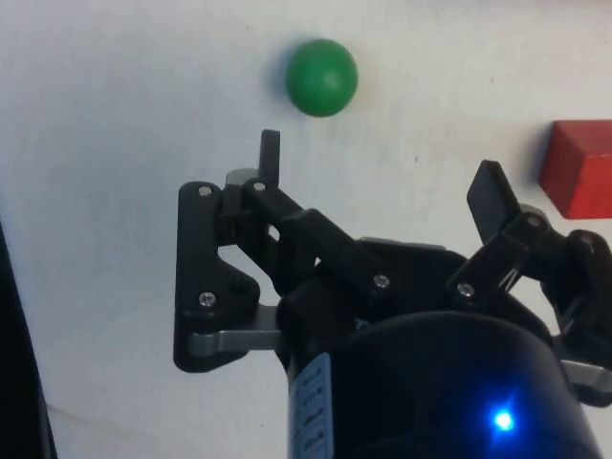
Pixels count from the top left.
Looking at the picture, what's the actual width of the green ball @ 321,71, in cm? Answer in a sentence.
The breadth of the green ball @ 321,71 is about 4 centimetres.

